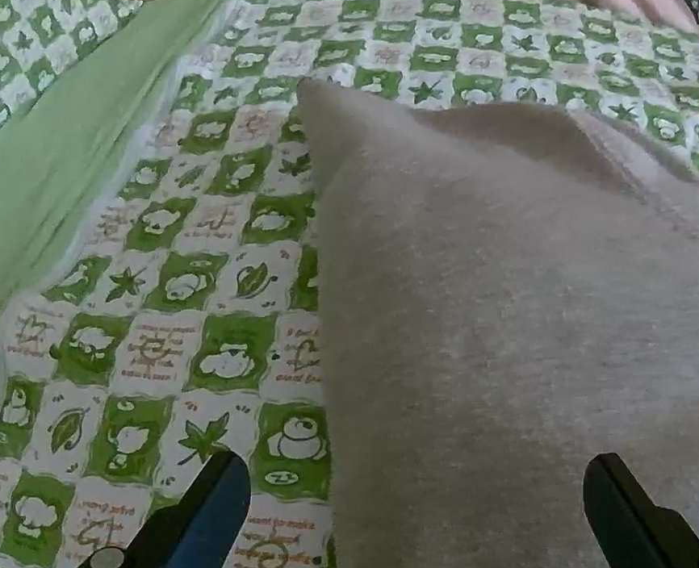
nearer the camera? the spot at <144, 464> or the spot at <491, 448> the spot at <491, 448>
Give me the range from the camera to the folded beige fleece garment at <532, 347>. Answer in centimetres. 16.1 centimeters
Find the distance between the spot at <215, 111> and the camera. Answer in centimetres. 37.5 centimeters
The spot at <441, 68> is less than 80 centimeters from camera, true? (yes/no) yes
